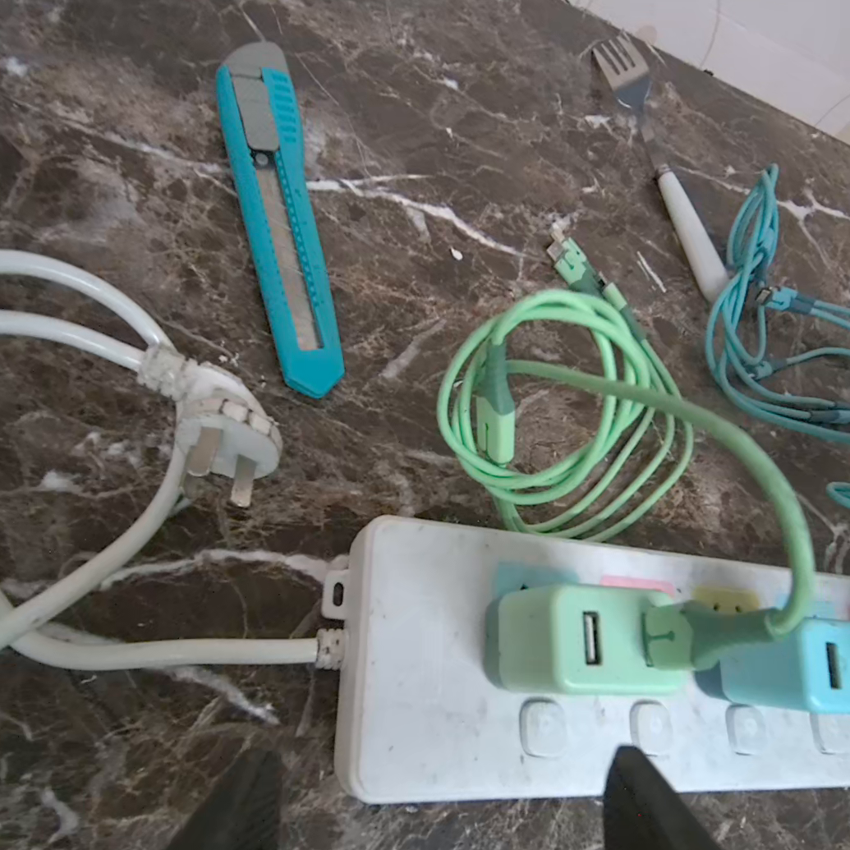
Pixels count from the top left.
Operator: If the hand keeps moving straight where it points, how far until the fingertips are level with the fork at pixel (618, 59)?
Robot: Approximately 34.9 cm
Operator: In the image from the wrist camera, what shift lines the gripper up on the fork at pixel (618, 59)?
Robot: Right 11.7 cm, up 14.7 cm
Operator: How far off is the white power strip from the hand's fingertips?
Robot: Approximately 7.3 cm
